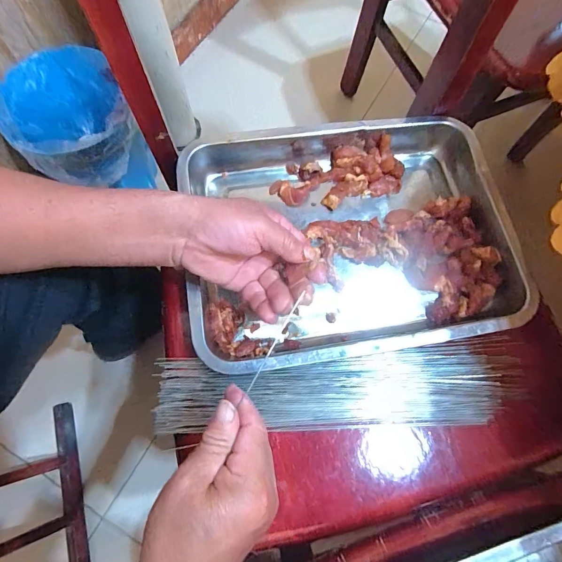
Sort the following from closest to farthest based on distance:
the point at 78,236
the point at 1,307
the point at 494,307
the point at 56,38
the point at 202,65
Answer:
1. the point at 78,236
2. the point at 1,307
3. the point at 494,307
4. the point at 56,38
5. the point at 202,65

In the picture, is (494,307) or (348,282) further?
(348,282)

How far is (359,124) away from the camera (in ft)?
1.37

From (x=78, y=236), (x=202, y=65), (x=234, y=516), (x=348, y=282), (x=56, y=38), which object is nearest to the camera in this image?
(x=234, y=516)

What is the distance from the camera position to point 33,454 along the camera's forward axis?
0.70 meters

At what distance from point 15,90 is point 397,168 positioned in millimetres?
708

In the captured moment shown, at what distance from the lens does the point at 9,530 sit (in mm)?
663

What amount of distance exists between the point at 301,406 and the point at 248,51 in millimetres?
1099

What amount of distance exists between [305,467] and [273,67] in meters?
1.10

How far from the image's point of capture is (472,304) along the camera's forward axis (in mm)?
380

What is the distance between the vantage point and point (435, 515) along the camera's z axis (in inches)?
13.11

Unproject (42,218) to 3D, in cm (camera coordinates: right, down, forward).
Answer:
(-17.8, -4.7, 26.5)

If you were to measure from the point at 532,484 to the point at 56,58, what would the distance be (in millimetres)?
946

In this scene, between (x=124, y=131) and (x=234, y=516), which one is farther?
(x=124, y=131)

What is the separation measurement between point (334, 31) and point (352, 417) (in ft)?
4.09

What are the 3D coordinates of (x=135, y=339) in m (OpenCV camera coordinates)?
(-0.271, 0.108, 0.660)

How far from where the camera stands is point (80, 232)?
272 mm

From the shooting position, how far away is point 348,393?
35.2 cm

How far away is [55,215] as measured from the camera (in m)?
0.27

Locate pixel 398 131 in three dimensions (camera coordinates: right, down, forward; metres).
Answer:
(0.148, -0.189, 0.449)

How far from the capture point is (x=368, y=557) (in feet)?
1.05

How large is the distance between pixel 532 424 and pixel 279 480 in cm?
27.1

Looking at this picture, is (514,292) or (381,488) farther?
(514,292)
